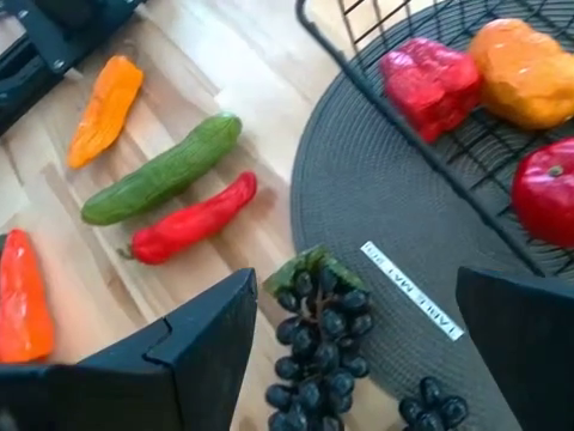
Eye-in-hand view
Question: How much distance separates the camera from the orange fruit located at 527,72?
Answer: 10 inches.

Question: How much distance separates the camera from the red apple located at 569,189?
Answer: 8 inches.

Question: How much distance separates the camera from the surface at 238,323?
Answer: 3 inches.

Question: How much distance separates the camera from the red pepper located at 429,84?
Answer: 10 inches.

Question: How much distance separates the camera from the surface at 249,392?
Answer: 12 inches.

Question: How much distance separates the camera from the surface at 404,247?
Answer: 12 inches.

